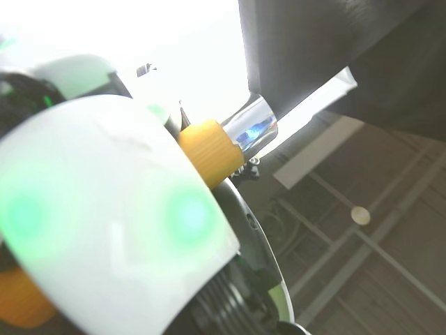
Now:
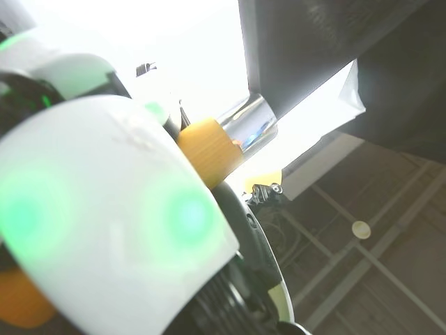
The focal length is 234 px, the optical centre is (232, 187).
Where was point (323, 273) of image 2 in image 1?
[323, 261]
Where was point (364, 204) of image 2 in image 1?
[362, 189]
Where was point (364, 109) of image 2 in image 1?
[355, 84]
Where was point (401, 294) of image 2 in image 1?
[402, 278]
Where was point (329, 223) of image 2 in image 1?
[328, 210]
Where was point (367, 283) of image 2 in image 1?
[368, 268]
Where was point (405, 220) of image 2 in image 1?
[404, 204]
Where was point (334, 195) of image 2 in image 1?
[332, 182]
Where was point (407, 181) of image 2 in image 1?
[406, 165]
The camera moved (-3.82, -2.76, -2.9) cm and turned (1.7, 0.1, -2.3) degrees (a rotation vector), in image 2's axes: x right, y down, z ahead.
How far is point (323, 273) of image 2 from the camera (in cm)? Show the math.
Match in image 1: (323, 261)
Lens distortion: small
Corrected for the turn = (323, 261) rotated by (-1.7, -0.1, 2.3) degrees = (320, 272)
Disparity in x = 320 − 323 = -3 px, too small to triangulate
Estimated depth ≈ 215.1 cm
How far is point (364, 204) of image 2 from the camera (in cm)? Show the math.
Match in image 1: (362, 189)
Lens distortion: small
Corrected for the turn = (362, 189) rotated by (-1.7, -0.1, 2.3) degrees = (361, 201)
Disparity in x = 361 − 364 = -3 px, too small to triangulate
Estimated depth ≈ 246.9 cm
